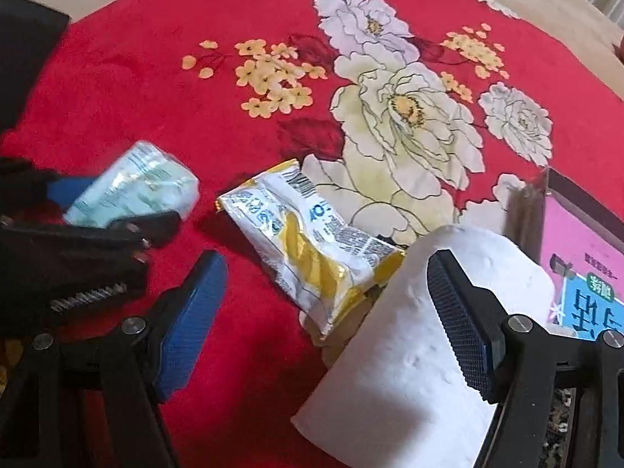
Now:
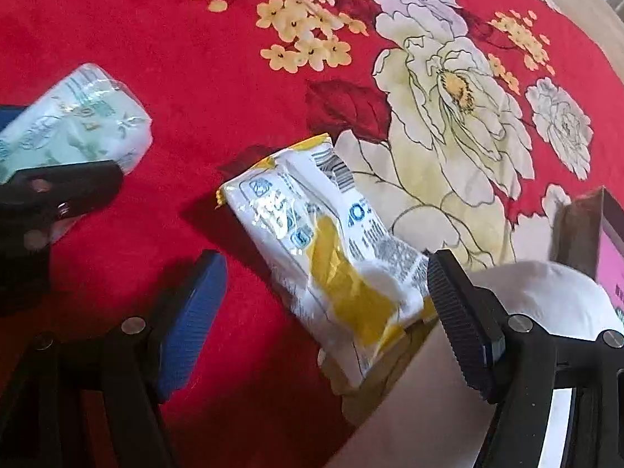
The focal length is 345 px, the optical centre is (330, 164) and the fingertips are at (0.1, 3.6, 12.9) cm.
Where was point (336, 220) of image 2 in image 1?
[299, 214]
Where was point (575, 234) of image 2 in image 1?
[530, 212]
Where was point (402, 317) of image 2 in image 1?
[356, 280]
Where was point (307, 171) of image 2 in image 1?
[278, 185]
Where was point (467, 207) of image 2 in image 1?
[414, 200]
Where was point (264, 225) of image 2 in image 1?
[250, 221]
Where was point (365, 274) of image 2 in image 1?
[324, 250]
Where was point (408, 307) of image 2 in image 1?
[359, 272]
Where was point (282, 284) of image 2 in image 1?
[267, 263]
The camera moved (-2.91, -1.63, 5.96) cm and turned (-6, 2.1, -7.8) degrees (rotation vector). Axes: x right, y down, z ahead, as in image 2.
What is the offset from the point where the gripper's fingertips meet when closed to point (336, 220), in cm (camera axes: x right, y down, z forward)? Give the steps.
Match in image 1: (299, 214)
Lens distortion: small
With the camera's turn undone = (299, 214) rotated by (6, -2.1, 7.8) degrees = (283, 172)
Shift in x = 283 - 336 = -53 px
Pixels from centre = 283 - 330 = -47 px
Depth = (focal length · move right - pixels from centre · move ahead) / shift = (345 · (-2.91) - (-47) · 5.96) / (-53) = (-1003.95 - (-280.12)) / (-53) = -723.83 / (-53) = 13.7 cm
Right of the camera = (x - centre x) · depth / focal length = (336 - 330) · 13.7 / 345 = 0.2 cm
Down from the camera = (y - centre y) · depth / focal length = (220 - 164) · 13.7 / 345 = 2.2 cm
Offset = (right, down, depth) - fingertips = (0.2, 2.2, 13.7) - (0.1, 3.6, 12.9) = (0.1, -1.4, 0.8) cm
Between the fingers? maybe
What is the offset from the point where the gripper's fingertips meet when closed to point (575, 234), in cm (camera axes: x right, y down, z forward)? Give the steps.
Match in image 1: (530, 212)
Lens distortion: too large to triangulate
Estimated depth ≈ 19.9 cm
Right of the camera ≈ 17.8 cm
Down from the camera ≈ 5.1 cm
Offset = (right, down, depth) - fingertips = (17.8, 5.1, 19.9) - (0.1, 3.6, 12.9) = (17.7, 1.5, 7.0) cm
Between the fingers? no
